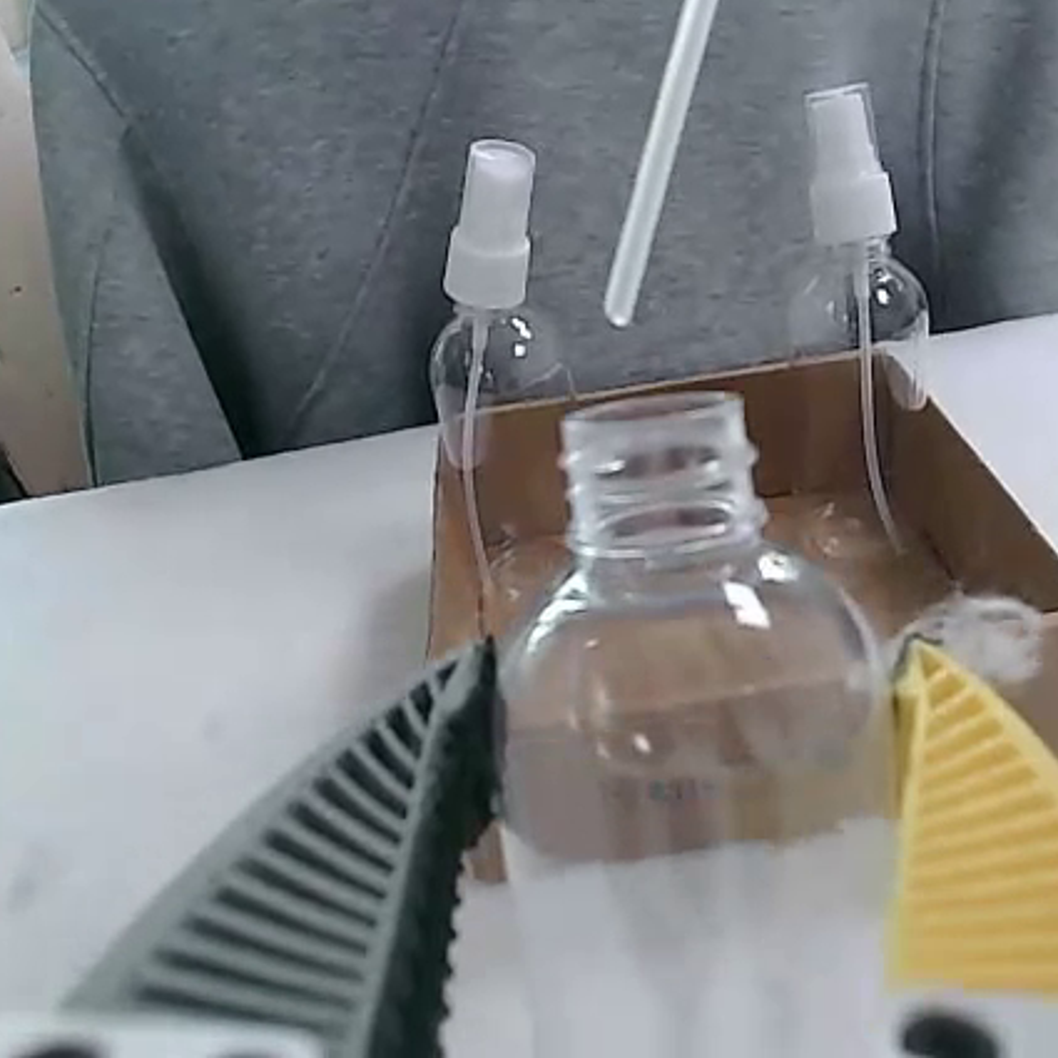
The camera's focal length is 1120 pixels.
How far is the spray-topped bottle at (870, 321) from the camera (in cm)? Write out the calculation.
True size ≈ 4.2 cm
Edge pixels: (790, 321), (927, 321)
Size in the image = 927 − 790 = 137 px
Distance = focal length × true size ÷ size in the image = 1120 × 4.2 ÷ 137 = 34.3 cm
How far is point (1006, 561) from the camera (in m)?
0.317
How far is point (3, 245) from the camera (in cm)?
120.7
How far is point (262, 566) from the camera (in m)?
0.440
